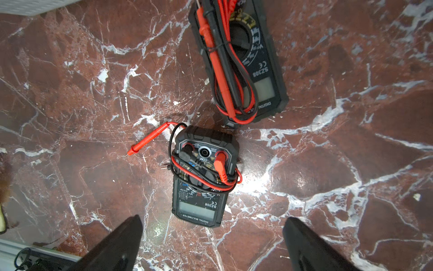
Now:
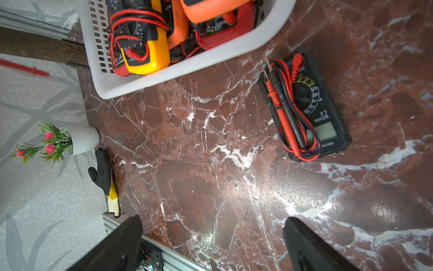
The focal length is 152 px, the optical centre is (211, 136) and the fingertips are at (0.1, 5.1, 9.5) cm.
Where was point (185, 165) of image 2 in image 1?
[101, 146]
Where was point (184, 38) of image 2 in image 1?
out of view
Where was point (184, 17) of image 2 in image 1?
out of view
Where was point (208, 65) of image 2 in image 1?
out of view
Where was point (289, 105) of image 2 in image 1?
[224, 45]
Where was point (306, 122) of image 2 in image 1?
[243, 72]
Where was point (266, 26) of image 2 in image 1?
out of view
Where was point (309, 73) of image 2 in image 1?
[251, 10]
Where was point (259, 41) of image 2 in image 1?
out of view
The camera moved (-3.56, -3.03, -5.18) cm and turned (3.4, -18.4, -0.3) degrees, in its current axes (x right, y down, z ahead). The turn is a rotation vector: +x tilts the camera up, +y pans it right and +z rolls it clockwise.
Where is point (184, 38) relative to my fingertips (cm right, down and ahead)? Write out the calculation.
In image 1: out of view, so can't triangulate
Depth by eye ~ 21.0 cm
Right of the camera ~ -3.8 cm
Down from the camera ~ -12.6 cm
Offset = (right, down, depth) - fingertips = (-3.8, -12.6, 21.0) - (0.1, 5.1, 9.5) = (-3.9, -17.7, 11.5) cm
Between the fingers? no
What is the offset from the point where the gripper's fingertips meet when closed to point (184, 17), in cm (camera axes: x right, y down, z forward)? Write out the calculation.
In image 1: out of view, so can't triangulate
Depth by eye ~ 19.9 cm
Right of the camera ~ -3.5 cm
Down from the camera ~ -14.4 cm
Offset = (right, down, depth) - fingertips = (-3.5, -14.4, 19.9) - (0.1, 5.1, 9.5) = (-3.6, -19.5, 10.4) cm
Between the fingers? no
